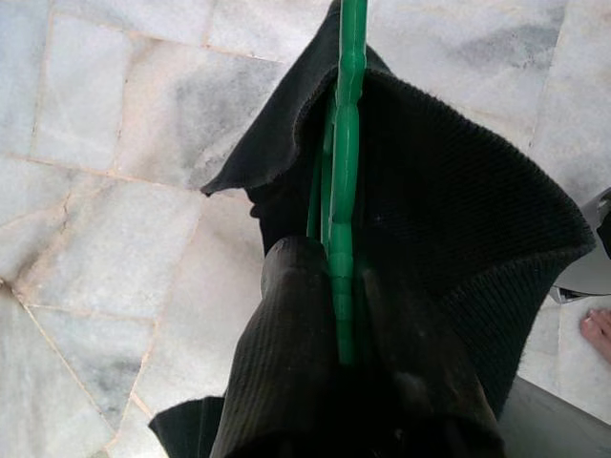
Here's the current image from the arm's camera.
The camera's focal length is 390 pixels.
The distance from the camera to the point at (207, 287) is 25.2 in.
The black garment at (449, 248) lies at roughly 3.4 in from the camera.
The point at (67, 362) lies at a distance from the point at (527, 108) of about 34.7 in.
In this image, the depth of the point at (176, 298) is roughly 25.1 in.
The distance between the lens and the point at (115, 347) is 24.8 in.
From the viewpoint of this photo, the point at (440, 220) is 3.5 in away.
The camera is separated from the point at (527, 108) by 25.5 in.
